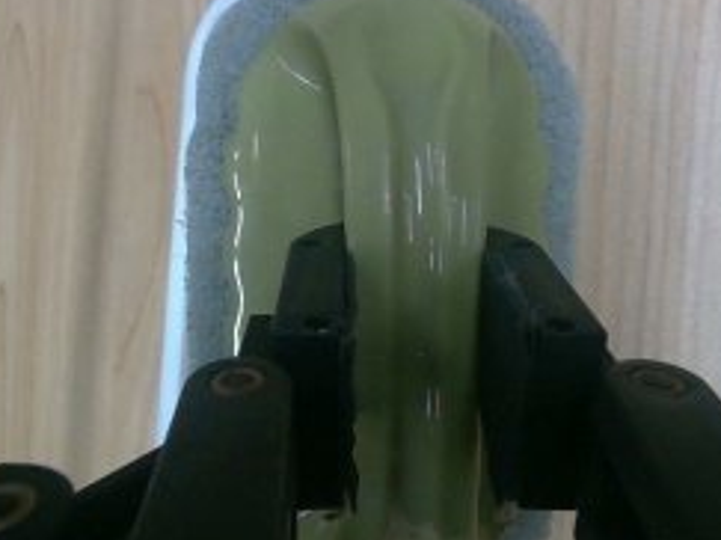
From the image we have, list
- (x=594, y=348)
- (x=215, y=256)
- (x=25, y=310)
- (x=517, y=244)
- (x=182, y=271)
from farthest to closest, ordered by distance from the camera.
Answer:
(x=25, y=310) → (x=182, y=271) → (x=215, y=256) → (x=517, y=244) → (x=594, y=348)

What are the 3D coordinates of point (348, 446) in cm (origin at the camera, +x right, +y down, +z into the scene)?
(-0.2, 2.3, 8.3)

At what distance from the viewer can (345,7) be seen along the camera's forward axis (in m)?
0.101

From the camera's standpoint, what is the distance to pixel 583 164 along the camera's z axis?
0.168 m

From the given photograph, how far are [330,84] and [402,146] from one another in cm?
1.5

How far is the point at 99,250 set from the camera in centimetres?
22.5

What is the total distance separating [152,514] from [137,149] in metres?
0.185

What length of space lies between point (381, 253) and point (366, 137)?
17 millimetres

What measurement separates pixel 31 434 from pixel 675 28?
0.806 feet

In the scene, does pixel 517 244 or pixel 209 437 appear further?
pixel 517 244

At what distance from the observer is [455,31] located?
0.328ft

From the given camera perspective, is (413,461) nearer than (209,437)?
No

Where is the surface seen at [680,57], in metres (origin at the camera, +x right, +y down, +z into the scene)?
(0.080, -0.053, 0.160)

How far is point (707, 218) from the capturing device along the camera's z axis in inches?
6.25

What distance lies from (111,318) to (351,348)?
0.167 meters

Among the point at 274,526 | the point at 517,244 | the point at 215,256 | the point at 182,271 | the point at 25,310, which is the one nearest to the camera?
the point at 274,526

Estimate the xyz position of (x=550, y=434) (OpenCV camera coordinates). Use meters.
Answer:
(0.023, 0.020, 0.079)

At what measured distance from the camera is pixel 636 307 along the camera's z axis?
164 mm

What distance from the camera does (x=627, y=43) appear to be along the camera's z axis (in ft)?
0.540

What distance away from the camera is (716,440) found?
0.065 metres

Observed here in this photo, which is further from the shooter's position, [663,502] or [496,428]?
[496,428]

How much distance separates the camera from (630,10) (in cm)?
16.4

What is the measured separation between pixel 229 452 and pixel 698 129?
14.6cm
